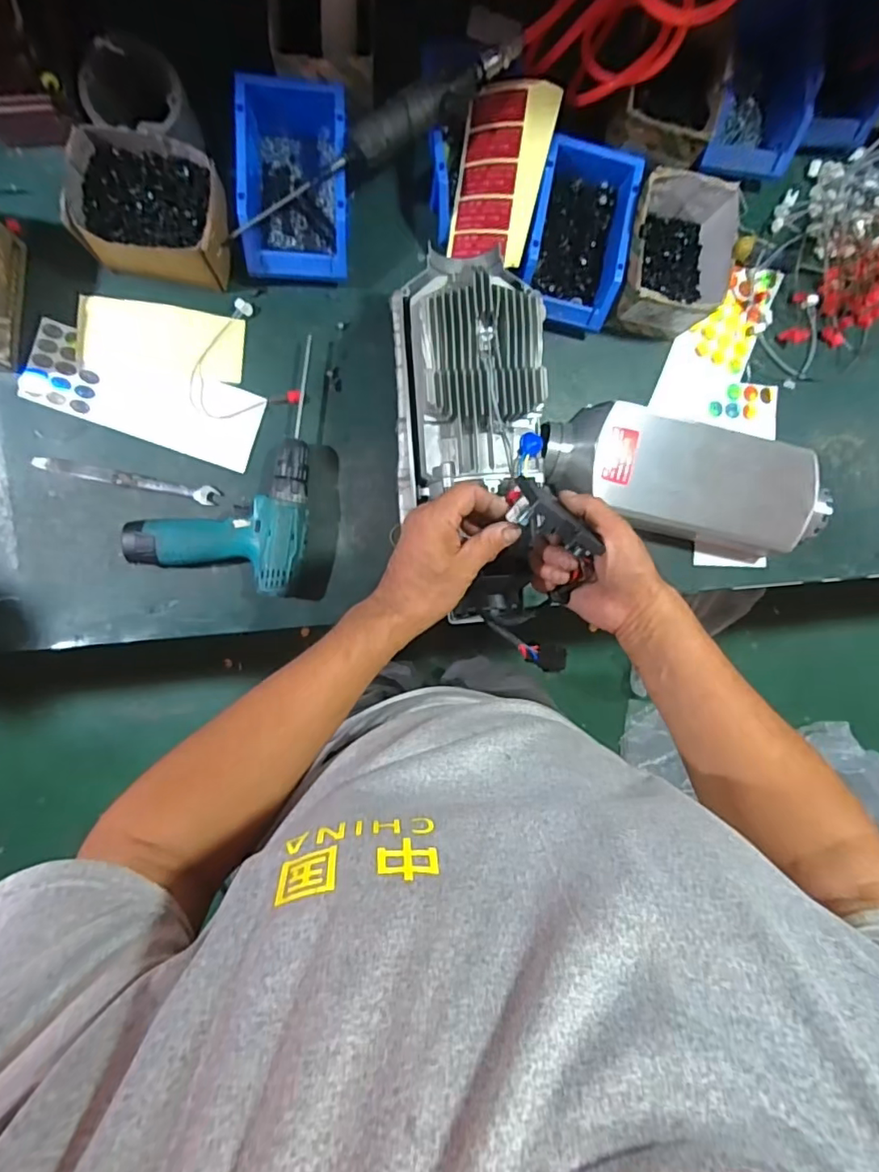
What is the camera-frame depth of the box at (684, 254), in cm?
67.8
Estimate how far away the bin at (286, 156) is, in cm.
62.7
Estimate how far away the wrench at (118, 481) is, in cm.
65.8
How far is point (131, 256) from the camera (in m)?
0.569
